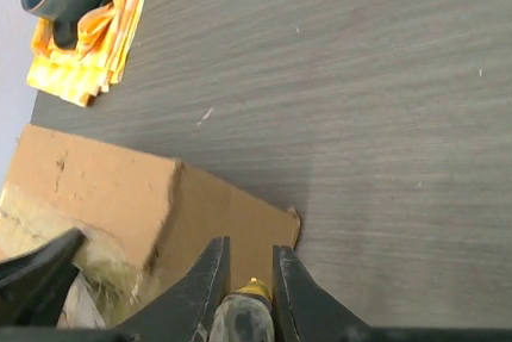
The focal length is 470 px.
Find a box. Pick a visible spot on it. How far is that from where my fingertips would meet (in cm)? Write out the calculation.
Where the fingertips would meet: pixel (251, 256), depth ≈ 14.9 cm
Box: pixel (148, 211), depth ≈ 25.1 cm
Ahead = object depth - fingertip depth = 25.1 - 14.9 = 10.2 cm
Right of the fingertips ≈ -5.7 cm
Down from the fingertips ≈ -1.2 cm
Distance = √(ahead² + right² + down²) = √(10.2² + (-5.7)² + (-1.2)²) = 11.7 cm
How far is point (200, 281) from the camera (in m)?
0.106
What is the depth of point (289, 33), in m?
0.369
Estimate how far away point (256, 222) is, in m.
0.289
